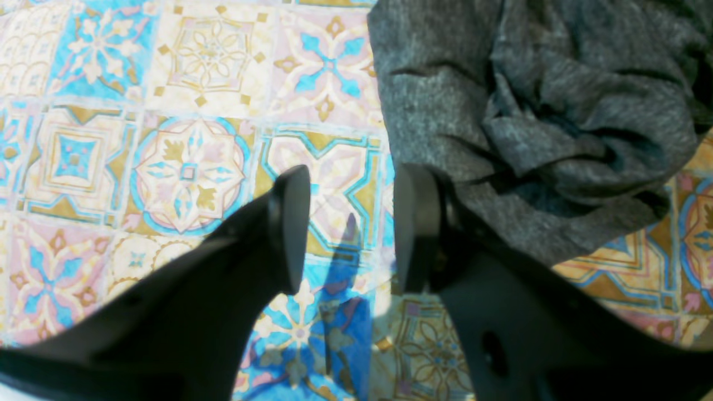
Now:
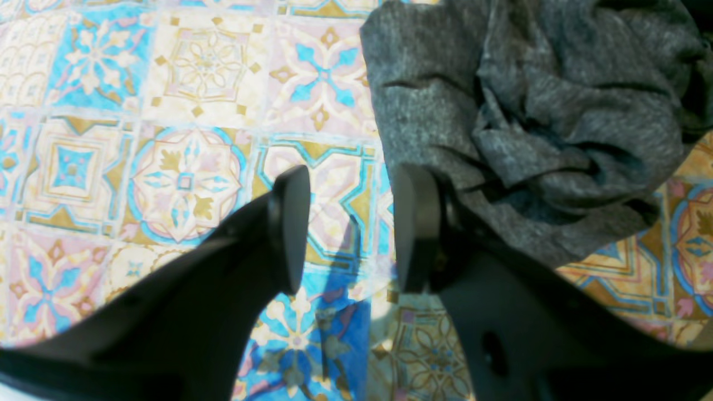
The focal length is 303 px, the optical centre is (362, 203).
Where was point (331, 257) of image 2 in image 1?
[334, 249]
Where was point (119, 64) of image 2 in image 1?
[122, 53]
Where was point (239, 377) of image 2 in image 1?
[242, 369]
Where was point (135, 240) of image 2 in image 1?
[138, 231]
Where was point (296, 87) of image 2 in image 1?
[300, 77]
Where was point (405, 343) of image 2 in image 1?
[409, 336]
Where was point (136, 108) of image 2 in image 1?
[139, 98]
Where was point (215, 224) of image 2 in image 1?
[218, 215]
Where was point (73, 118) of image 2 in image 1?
[75, 107]
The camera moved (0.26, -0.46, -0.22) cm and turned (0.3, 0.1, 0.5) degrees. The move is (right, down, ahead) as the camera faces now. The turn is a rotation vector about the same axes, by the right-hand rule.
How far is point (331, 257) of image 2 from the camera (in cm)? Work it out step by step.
In image 1: (334, 249)
Lens distortion: small
Without the rotation = (334, 249) rotated by (-0.3, -0.1, -0.5) degrees = (334, 251)
Shift in y = 251 - 257 = -6 px, too small to triangulate
Depth by eye: about 19.6 cm
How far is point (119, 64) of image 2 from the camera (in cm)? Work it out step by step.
In image 1: (122, 53)
Lens distortion: small
Without the rotation = (122, 53) rotated by (-0.3, -0.1, -0.5) degrees = (120, 57)
Shift in y = 57 - 64 = -7 px, too small to triangulate
Depth by eye: about 23.0 cm
